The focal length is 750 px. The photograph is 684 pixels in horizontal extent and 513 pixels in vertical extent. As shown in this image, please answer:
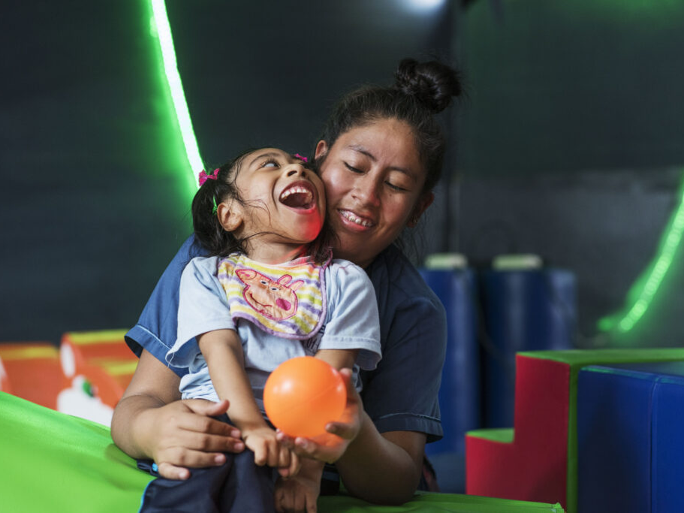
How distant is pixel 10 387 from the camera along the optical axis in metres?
1.90

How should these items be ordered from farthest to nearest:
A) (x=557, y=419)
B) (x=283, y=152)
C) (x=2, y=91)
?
1. (x=2, y=91)
2. (x=557, y=419)
3. (x=283, y=152)

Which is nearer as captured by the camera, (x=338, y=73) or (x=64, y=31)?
(x=64, y=31)

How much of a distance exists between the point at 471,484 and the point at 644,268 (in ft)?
7.54

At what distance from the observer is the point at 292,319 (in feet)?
3.16

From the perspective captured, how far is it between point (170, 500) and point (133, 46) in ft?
5.04

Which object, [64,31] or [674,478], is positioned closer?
[674,478]

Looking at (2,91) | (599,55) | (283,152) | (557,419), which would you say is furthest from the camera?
(599,55)

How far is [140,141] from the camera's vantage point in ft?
6.88

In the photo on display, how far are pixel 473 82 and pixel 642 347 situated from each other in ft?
5.35

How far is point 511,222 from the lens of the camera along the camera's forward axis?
4013 mm

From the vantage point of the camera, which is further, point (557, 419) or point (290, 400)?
point (557, 419)

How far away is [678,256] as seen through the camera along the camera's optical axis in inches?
142

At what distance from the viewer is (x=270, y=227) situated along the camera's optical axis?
41.4 inches

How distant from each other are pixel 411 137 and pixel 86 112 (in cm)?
109

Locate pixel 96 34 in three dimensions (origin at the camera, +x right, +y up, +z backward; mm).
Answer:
(-640, 580, -1970)

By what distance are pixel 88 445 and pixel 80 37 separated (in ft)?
4.18

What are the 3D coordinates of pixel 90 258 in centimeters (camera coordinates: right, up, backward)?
(-67, 0, -203)

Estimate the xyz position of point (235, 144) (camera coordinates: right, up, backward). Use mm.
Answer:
(-316, 332, -2234)

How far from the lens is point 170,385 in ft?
3.49

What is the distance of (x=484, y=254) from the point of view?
13.5ft

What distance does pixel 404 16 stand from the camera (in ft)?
10.5

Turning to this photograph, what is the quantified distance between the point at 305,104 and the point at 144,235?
0.72 m
